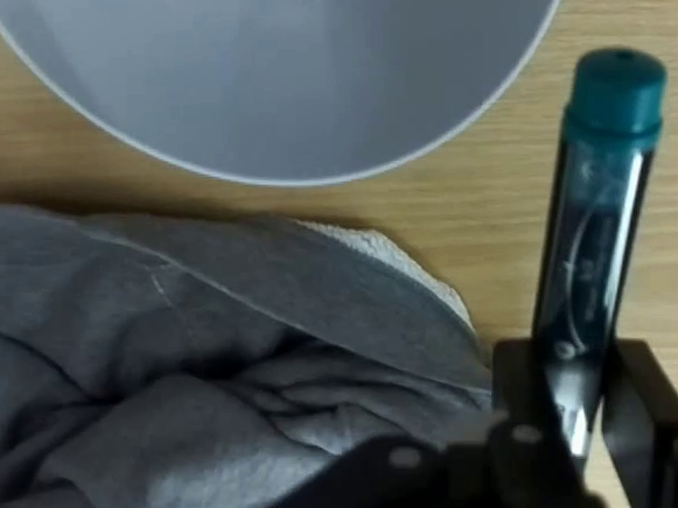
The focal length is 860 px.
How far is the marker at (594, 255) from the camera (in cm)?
14.2
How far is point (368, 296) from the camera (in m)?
0.349
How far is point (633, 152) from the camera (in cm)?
13.3
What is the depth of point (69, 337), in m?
0.388
